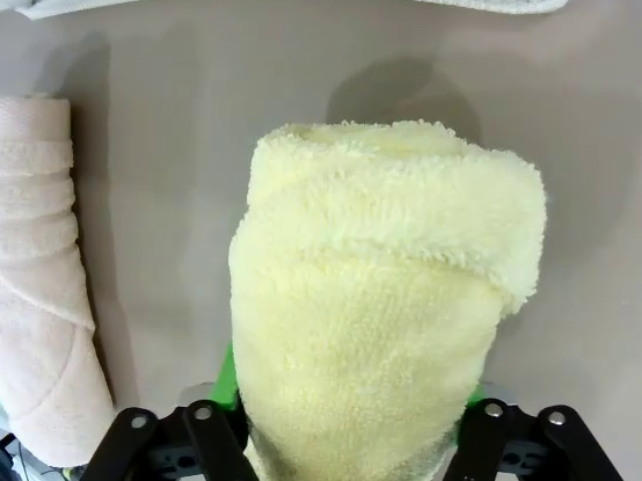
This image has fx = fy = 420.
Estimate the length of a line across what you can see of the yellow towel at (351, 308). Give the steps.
Physical size: about 6.9 cm
Opposite edges: (232, 313), (525, 302)
Apparent size = sqrt((525 - 232)^2 + (313 - 302)^2) = 293 px
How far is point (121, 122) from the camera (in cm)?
16.8
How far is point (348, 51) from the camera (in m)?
0.133
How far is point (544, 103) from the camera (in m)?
0.122
